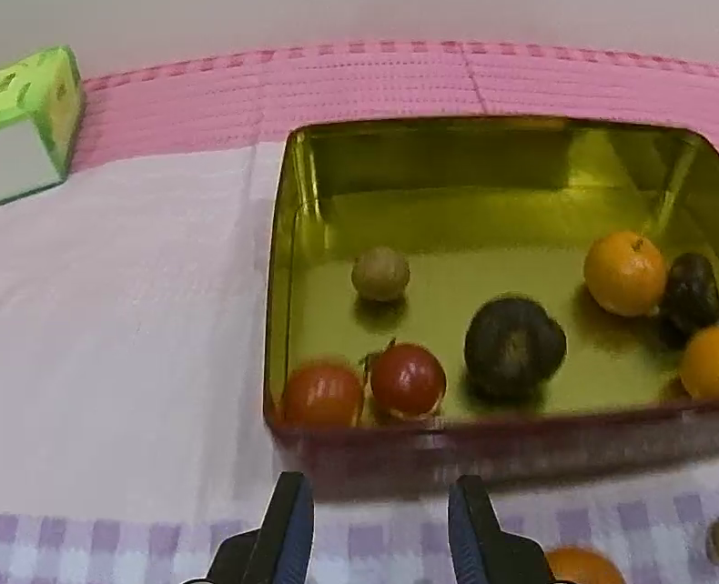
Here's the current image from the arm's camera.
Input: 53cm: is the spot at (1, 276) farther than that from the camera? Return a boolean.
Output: False
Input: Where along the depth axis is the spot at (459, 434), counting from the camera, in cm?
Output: ~16.2cm
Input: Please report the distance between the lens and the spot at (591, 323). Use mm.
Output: ~246mm
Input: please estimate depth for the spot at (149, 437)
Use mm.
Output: ~214mm
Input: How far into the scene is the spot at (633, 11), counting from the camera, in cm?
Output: ~42.3cm
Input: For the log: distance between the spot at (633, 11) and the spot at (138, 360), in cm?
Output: ~49.2cm
